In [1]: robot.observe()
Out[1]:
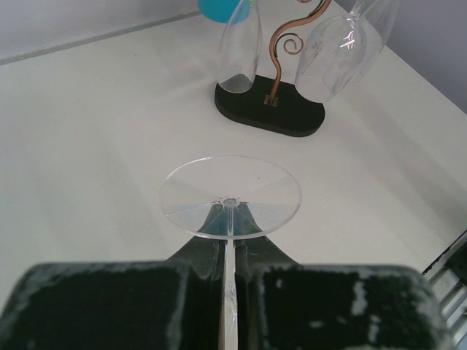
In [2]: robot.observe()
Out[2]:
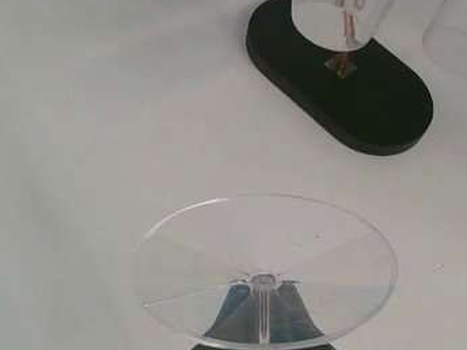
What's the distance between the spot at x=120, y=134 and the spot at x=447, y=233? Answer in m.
0.315 metres
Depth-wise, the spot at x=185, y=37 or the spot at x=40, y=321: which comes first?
the spot at x=40, y=321
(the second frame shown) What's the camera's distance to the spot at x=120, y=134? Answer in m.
0.497 metres
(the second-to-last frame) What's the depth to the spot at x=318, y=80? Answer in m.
0.393 metres
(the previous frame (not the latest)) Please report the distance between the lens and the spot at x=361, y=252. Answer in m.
0.447 metres
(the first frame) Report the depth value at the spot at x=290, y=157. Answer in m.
0.516 metres
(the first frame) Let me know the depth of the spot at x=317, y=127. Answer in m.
0.538 metres
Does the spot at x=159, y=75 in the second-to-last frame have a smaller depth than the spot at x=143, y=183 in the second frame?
no
